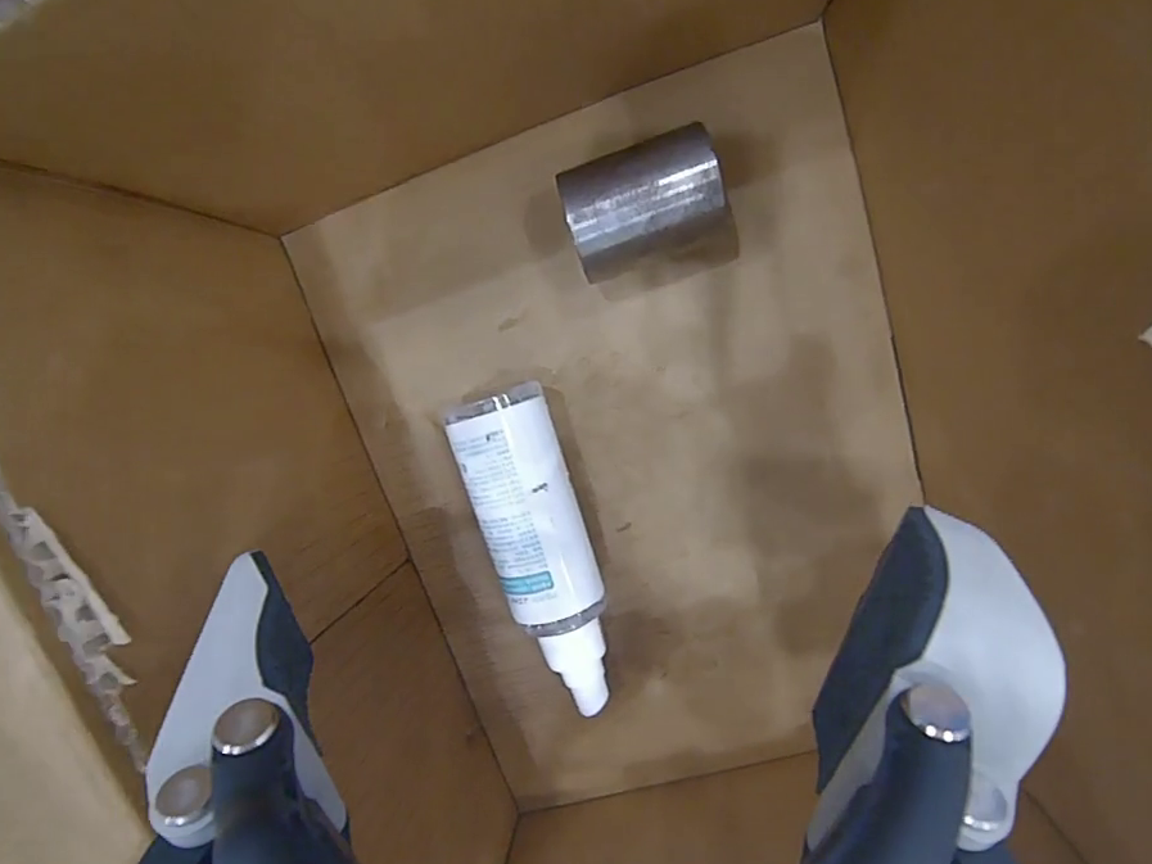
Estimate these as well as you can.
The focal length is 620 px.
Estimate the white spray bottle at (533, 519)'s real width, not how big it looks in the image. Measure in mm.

Roughly 38 mm.

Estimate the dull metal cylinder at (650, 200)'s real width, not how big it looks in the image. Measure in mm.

Roughly 35 mm.

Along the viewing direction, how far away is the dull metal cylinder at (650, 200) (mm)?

The camera is 199 mm from the dull metal cylinder at (650, 200).

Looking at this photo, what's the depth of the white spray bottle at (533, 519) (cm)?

Around 23.2 cm.

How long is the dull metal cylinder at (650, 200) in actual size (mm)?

close to 53 mm

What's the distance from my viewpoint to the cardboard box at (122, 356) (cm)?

Estimated at 15.9 cm.

